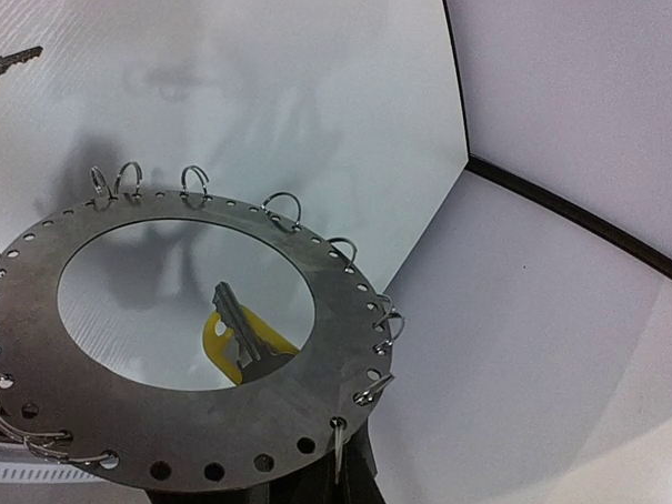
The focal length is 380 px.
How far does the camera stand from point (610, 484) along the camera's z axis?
533 millimetres

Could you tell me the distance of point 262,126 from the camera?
35.7 cm

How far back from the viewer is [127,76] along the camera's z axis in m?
0.229

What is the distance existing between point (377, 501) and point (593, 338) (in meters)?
0.808

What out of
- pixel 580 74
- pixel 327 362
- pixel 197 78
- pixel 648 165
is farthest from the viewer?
pixel 648 165

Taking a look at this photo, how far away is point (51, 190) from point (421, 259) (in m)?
0.742

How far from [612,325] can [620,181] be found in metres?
0.300

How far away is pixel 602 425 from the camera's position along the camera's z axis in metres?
0.588

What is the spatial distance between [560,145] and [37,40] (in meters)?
0.780

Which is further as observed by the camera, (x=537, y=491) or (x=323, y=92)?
(x=537, y=491)

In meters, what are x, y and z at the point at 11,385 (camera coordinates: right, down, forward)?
(-0.075, 0.031, 0.062)

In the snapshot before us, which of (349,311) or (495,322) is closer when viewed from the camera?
(349,311)

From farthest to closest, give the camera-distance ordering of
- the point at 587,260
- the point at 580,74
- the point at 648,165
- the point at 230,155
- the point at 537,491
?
the point at 587,260 → the point at 537,491 → the point at 648,165 → the point at 580,74 → the point at 230,155

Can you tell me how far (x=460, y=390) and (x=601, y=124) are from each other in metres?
0.572

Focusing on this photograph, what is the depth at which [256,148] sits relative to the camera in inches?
14.33

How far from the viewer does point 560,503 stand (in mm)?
560

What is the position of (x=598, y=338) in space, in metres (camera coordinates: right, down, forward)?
(0.550, 0.177, 0.654)

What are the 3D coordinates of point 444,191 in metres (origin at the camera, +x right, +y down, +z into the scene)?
(0.245, -0.136, 0.829)

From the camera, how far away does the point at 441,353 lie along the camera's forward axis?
0.761m

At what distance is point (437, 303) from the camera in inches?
31.48

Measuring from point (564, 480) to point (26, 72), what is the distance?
967mm

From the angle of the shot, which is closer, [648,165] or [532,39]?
[532,39]

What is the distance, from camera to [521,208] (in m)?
0.808
